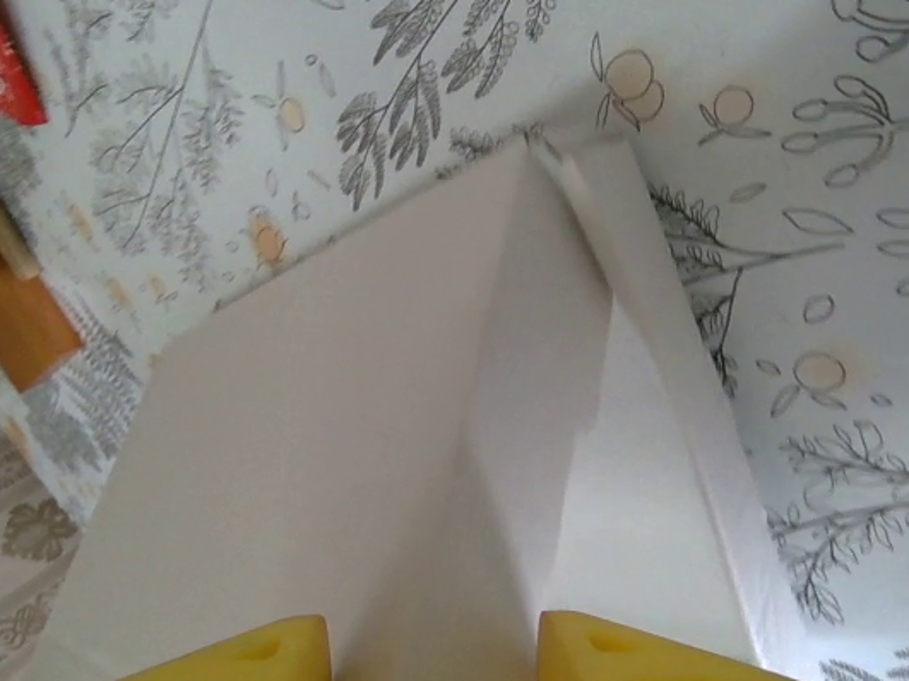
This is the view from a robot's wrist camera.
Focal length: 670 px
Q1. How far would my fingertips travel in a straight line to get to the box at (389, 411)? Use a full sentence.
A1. The separation between the fingertips and the box at (389, 411) measures 0.046 metres.

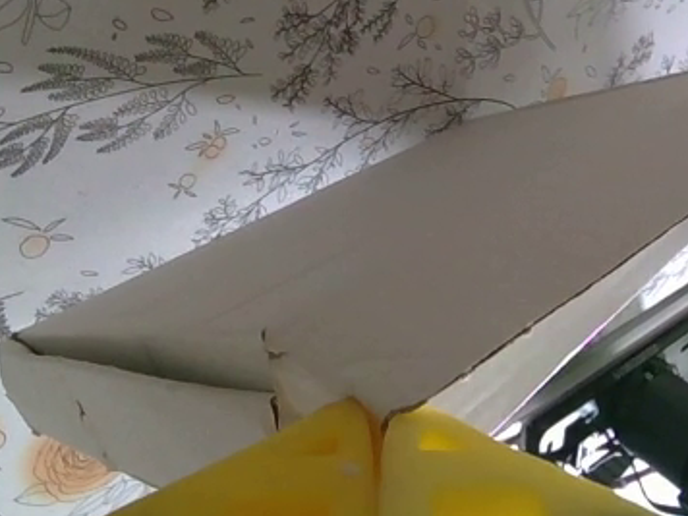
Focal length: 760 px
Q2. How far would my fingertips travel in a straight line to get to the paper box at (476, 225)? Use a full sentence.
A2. The separation between the fingertips and the paper box at (476, 225) measures 0.070 metres.

